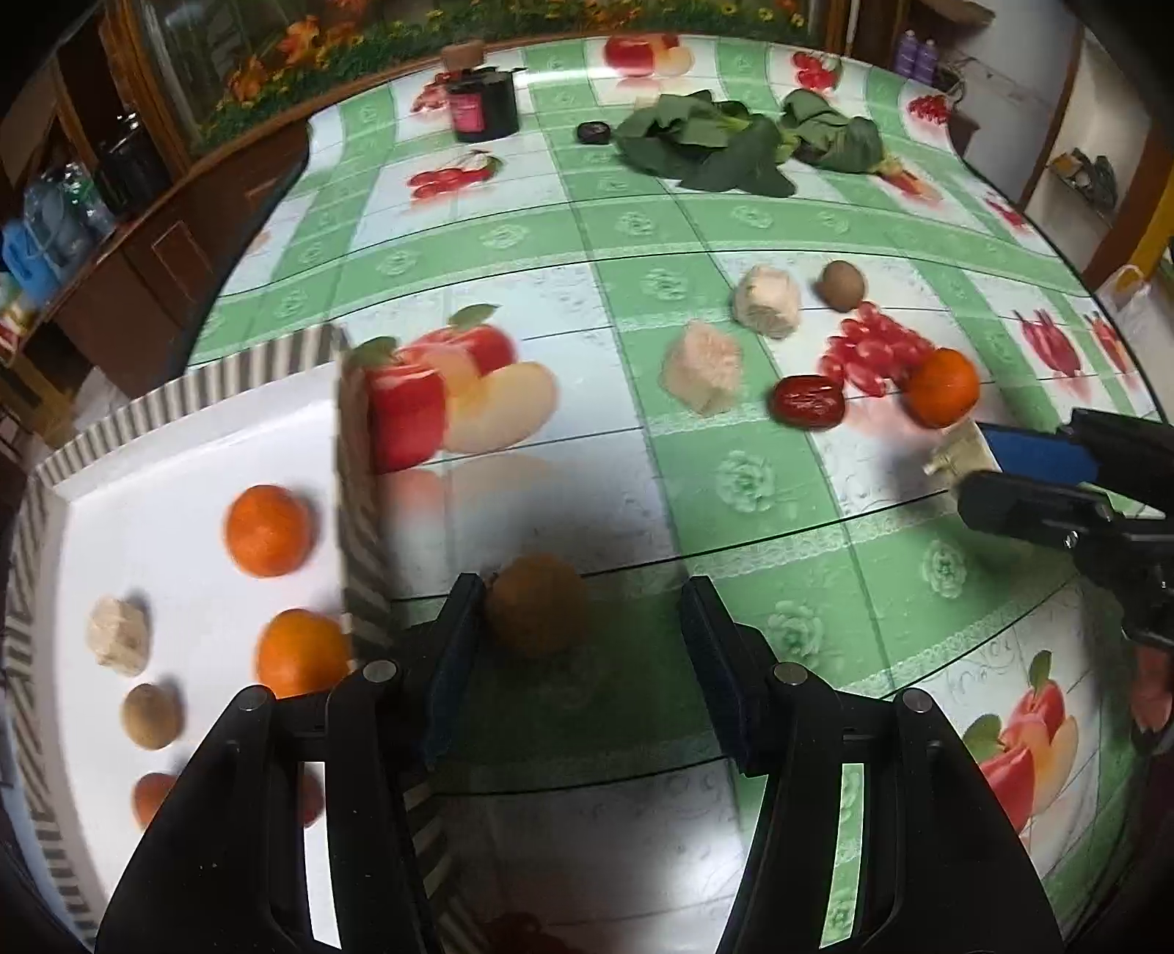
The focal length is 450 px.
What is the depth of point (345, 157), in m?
0.31
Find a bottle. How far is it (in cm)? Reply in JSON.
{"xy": [483, 100], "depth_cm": 25.1}
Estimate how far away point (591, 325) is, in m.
0.17
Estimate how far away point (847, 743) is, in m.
0.06
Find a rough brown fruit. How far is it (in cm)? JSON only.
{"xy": [536, 604], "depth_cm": 10.8}
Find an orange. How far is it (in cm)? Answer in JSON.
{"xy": [266, 525], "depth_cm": 11.4}
